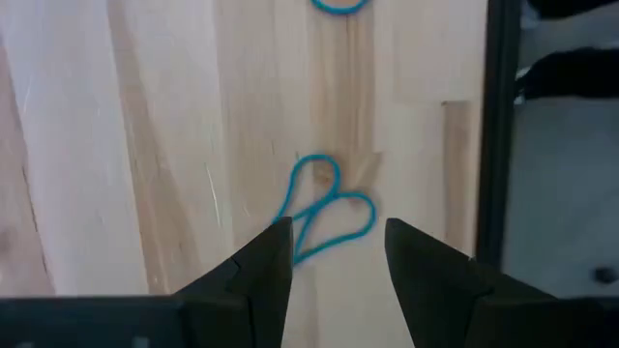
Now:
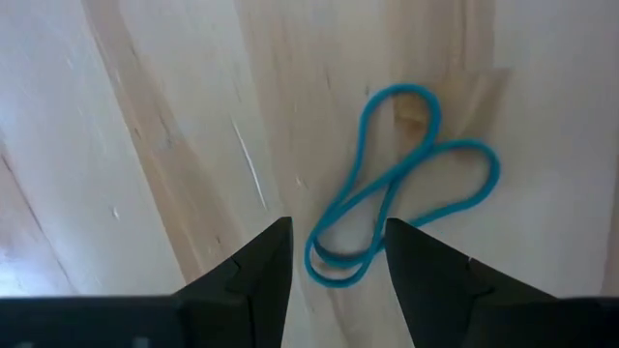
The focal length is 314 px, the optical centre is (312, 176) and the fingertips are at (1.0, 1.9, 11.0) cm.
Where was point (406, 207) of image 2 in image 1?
[317, 234]
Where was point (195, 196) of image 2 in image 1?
[170, 215]
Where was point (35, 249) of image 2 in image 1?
[26, 243]
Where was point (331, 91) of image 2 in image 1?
[274, 152]
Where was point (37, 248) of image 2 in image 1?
[30, 244]
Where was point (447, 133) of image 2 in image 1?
[345, 187]
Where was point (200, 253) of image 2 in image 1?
[164, 260]
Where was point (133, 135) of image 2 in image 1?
[132, 165]
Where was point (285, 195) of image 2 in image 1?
[236, 220]
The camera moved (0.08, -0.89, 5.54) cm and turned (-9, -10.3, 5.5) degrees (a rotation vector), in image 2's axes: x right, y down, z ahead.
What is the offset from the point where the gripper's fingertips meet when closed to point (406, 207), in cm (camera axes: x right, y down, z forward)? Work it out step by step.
In image 1: (317, 234)
Lens distortion: small
Corrected for the turn = (317, 234) rotated by (9, 10.3, -5.5) degrees = (377, 181)
Parallax in x = 377 - 406 = -29 px
Pixels from centre = 377 - 312 = 65 px
Depth = (focal length · move right - pixels from centre · move ahead) / parallax = (314 · 0.08 - 65 · 5.54) / (-29) = (25.12 - 360.1) / (-29) = -334.98 / (-29) = 11.6 cm
Right of the camera = (x - centre x) · depth / focal length = (406 - 312) · 11.6 / 314 = 3.5 cm
Down from the camera = (y - centre y) · depth / focal length = (207 - 176) · 11.6 / 314 = 1.1 cm
From the fingertips = (right, down, depth) - fingertips = (3.5, 1.1, 11.6) - (1.0, 1.9, 11.0) = (2.5, -0.8, 0.6) cm
Between the fingers? maybe
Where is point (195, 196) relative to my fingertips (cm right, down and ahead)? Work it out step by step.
In image 1: (170, 215)
Lens distortion: small
Corrected for the turn = (170, 215) rotated by (9, 10.3, -5.5) degrees = (236, 174)
Parallax in x = 236 - 195 = 41 px
Pixels from centre = 236 - 312 = -76 px
Depth = (focal length · move right - pixels from centre · move ahead) / parallax = (314 · 0.08 - (-76) · 5.54) / 41 = (25.12 - (-421.04)) / 41 = 446.16 / 41 = 10.9 cm
Right of the camera = (x - centre x) · depth / focal length = (195 - 312) · 10.9 / 314 = -4.1 cm
Down from the camera = (y - centre y) · depth / focal length = (196 - 176) · 10.9 / 314 = 0.7 cm
From the fingertips = (right, down, depth) - fingertips = (-4.1, 0.7, 10.9) - (1.0, 1.9, 11.0) = (-5.1, -1.2, -0.1) cm
Between the fingers? no
